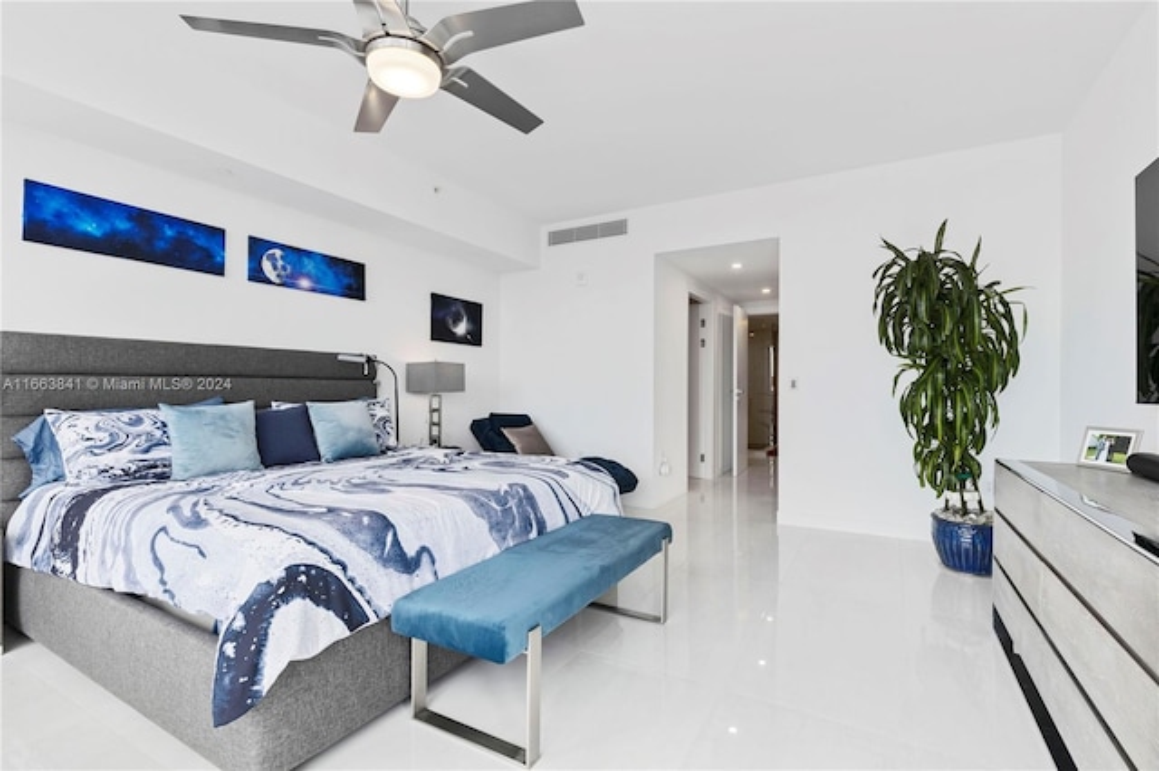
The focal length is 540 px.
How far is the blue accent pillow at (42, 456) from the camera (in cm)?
255.5
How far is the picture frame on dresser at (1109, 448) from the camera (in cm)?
236.9
